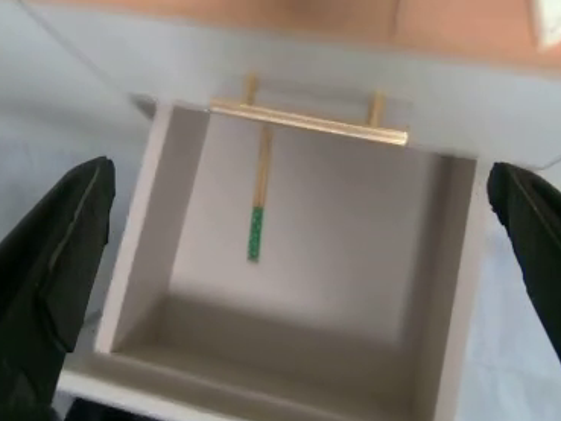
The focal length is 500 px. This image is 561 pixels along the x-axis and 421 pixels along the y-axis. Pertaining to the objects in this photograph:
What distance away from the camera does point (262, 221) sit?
0.573 meters

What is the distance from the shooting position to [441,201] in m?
0.549

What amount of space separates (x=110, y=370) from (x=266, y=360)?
175 millimetres

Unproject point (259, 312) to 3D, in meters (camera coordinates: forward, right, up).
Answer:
(0.567, -0.024, -0.115)

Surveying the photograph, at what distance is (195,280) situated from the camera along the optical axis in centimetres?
57.9

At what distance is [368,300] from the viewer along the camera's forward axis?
0.550 meters

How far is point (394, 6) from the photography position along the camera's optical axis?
21.6 cm

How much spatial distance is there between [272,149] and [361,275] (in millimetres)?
175

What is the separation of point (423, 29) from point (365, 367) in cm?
41.5

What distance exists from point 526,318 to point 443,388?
1.738 feet

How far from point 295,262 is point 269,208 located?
0.221 ft

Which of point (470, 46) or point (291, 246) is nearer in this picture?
point (470, 46)

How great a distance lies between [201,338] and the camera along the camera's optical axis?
57.3cm

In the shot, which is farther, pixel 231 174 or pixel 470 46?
pixel 231 174

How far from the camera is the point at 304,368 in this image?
1.819 ft

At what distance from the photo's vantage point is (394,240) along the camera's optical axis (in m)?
0.552

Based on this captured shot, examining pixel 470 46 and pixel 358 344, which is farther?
pixel 358 344

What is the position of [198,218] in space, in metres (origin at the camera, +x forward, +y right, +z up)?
(0.578, -0.096, -0.009)

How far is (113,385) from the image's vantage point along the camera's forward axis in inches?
17.28

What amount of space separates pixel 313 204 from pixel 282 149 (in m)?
0.074

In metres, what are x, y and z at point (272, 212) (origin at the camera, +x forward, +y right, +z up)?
(0.572, -0.009, -0.001)
